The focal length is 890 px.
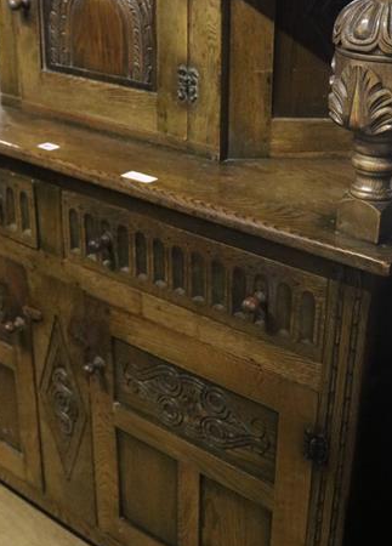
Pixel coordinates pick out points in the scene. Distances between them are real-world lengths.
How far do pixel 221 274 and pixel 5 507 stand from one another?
44.9 inches

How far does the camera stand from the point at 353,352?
1.38m

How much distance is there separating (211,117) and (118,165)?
0.19 m

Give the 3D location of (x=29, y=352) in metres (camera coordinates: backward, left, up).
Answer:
(-1.98, 0.37, -0.18)

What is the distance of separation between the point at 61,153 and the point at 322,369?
66 cm

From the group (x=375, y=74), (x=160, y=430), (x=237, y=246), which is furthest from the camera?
(x=160, y=430)

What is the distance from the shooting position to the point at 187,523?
1803 millimetres

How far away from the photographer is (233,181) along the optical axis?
61.4 inches

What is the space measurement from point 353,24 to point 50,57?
875 millimetres

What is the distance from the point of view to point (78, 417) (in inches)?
76.3

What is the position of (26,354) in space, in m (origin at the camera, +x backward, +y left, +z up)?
(-1.99, 0.39, -0.19)

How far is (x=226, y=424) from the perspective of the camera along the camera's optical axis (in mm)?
1630

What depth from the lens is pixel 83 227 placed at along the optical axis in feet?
5.63

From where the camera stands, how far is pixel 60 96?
6.23ft

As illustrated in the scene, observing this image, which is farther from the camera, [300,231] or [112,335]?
[112,335]

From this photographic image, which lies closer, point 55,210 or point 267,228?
point 267,228

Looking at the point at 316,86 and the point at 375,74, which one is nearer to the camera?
the point at 375,74

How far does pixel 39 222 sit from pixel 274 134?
51 centimetres

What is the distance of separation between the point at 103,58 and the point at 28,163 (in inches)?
10.3

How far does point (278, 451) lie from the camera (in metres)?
1.55

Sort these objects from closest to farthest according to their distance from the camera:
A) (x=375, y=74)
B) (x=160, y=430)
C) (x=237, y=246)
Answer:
(x=375, y=74) → (x=237, y=246) → (x=160, y=430)

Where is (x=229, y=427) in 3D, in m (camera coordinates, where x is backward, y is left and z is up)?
(-1.63, -0.06, -0.28)

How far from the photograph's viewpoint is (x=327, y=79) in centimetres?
161
